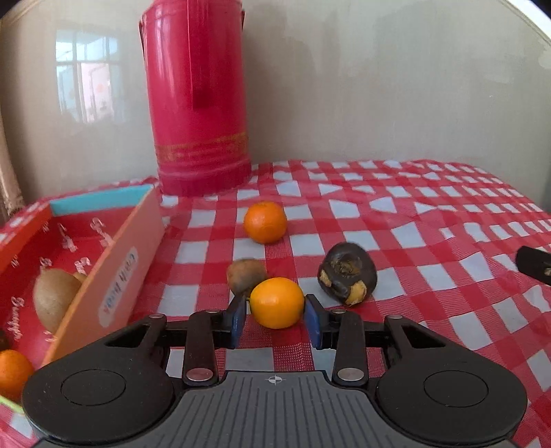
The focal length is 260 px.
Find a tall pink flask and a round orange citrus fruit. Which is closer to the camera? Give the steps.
Tall pink flask: at (190, 39), depth ≈ 21.6 cm
Round orange citrus fruit: at (276, 302), depth ≈ 14.8 cm
Depths: 14.8 < 21.6
Answer: round orange citrus fruit
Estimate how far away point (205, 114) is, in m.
0.29
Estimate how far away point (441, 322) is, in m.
0.15
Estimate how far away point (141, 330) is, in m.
0.08
